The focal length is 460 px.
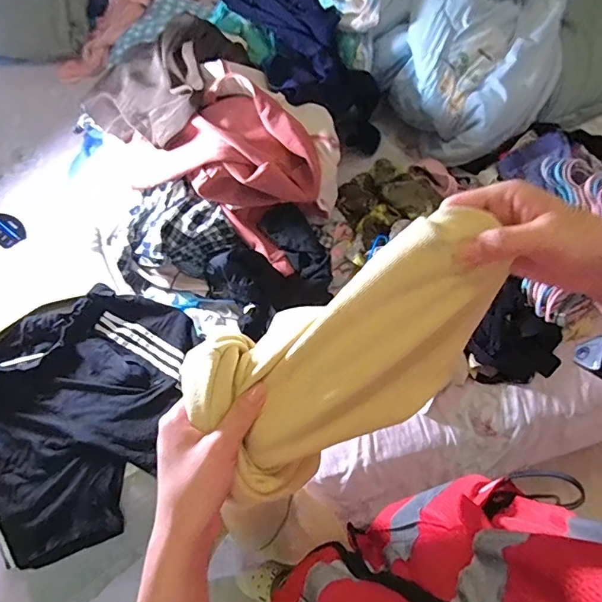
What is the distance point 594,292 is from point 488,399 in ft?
2.311

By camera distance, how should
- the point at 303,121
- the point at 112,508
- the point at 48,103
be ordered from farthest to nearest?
the point at 48,103 > the point at 303,121 > the point at 112,508

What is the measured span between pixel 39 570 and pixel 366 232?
885 mm

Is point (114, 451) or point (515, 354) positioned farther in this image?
point (515, 354)

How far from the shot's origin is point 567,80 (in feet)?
3.927

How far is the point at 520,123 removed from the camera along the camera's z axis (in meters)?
1.062

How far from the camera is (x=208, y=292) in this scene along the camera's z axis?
101.7cm

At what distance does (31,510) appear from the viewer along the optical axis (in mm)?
751

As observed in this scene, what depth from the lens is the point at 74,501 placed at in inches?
29.49

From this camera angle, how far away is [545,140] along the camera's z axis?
107.6 centimetres

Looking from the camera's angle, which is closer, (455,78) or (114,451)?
(114,451)

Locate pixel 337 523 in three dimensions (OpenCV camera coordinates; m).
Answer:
(0.070, 0.432, 0.897)

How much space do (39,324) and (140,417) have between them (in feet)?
0.824

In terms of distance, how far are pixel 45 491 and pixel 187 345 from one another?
33.6cm

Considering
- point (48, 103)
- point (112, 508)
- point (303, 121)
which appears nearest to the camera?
point (112, 508)

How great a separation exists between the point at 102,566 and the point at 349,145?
1.063 metres

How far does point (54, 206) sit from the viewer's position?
42.10 inches

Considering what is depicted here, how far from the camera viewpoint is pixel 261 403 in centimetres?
35.2

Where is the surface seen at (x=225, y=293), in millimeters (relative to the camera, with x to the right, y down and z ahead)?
(-162, -15, 997)

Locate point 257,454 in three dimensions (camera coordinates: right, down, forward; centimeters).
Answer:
(-3.3, 11.6, 34.8)

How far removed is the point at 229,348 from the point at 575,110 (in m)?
1.260

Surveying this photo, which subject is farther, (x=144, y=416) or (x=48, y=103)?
(x=48, y=103)

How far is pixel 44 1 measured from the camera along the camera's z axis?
118.9cm
